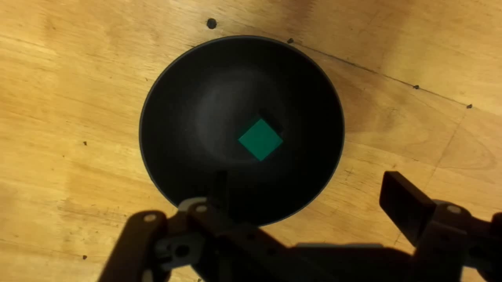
Is the teal-blue block at (260,139) more likely than the black bowl at (243,80) to fit entirely within the robot hand?
yes
For the sentence 'the black bowl at (243,80) is ___ than the teal-blue block at (260,139)', which word would give a wrong statement, smaller or bigger?
smaller
